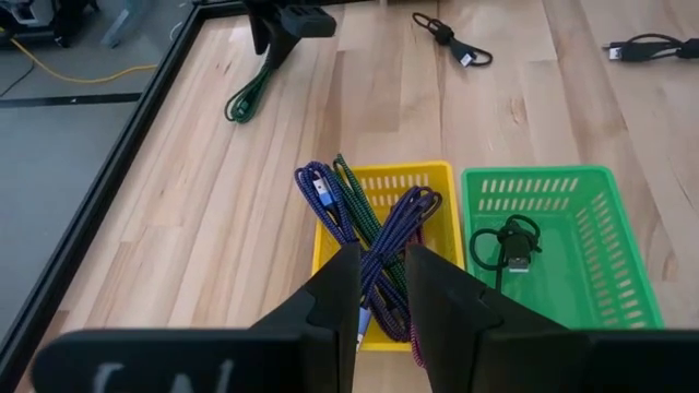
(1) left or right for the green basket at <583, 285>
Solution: right
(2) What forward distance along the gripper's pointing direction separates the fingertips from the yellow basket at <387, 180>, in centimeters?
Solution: 20.8 cm
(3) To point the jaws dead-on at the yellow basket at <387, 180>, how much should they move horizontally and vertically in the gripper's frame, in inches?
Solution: 0.8 in to the right and 1.4 in down
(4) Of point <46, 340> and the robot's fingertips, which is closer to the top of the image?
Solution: the robot's fingertips
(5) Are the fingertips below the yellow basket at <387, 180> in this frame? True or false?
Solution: true
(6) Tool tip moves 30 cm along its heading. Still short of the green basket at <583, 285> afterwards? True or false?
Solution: false
